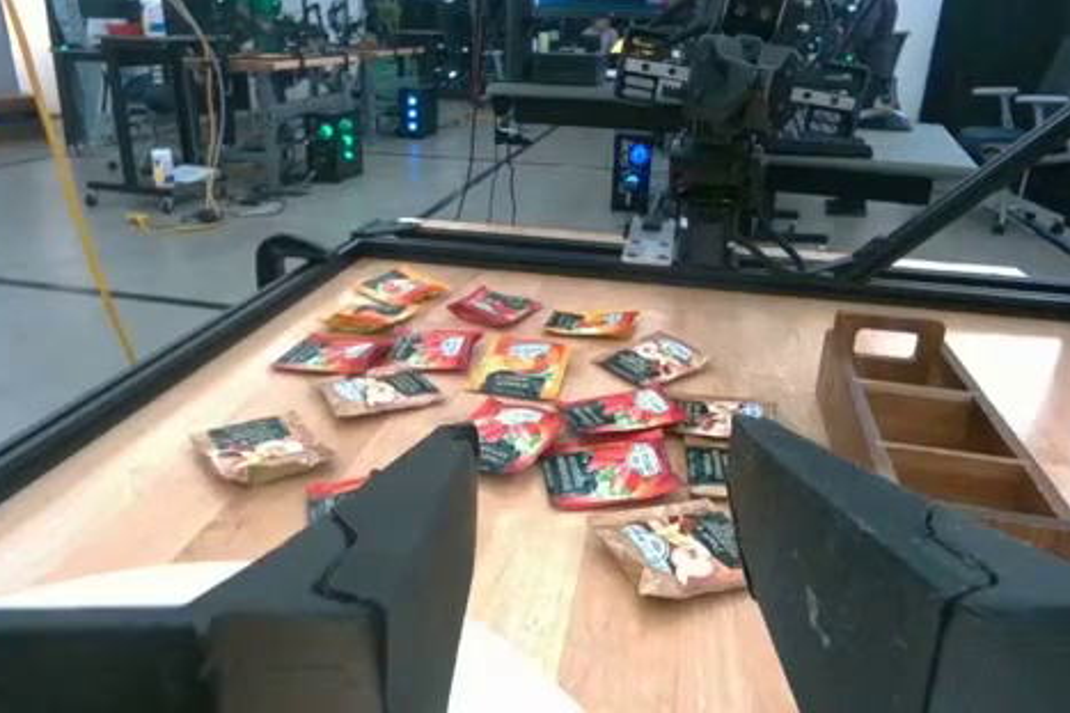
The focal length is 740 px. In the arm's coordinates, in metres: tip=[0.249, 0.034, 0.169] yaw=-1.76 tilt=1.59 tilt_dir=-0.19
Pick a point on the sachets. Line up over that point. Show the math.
Sachets: at (523, 393)
Where the gripper would land: below the picture
Offset right in the picture ~ -0.011 m
Offset up in the picture ~ 0.371 m
Picture right, in the arm's axes = (cos(yaw), sin(yaw)) = (cos(-1.76), sin(-1.76)) = (-0.188, -0.982)
Picture up, in the arm's axes = (-sin(yaw), cos(yaw)) = (0.982, -0.188)
Move = offset right * picture right + offset up * picture up = -0.011 * (-0.188, -0.982) + 0.371 * (0.982, -0.188) = (0.366, -0.059) m
New position = tip + move = (0.249, 0.034) + (0.366, -0.059) = (0.615, -0.025) m
Distance to move = sqrt(0.366**2 + (-0.059)**2) = 0.371 m
Lined up before moving (within 0.02 m)? 0.371 >= 0.02, so no
